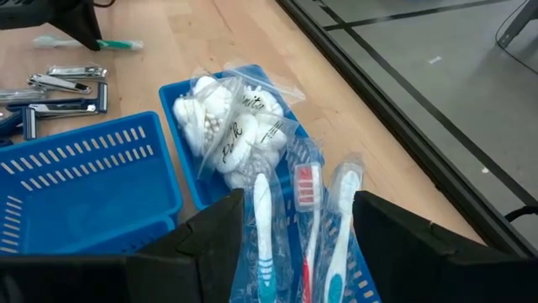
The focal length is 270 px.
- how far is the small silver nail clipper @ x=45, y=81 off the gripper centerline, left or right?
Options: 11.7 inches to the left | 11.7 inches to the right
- 11.7 inches to the left
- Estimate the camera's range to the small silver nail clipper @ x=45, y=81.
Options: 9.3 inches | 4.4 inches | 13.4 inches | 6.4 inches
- 13.4 inches
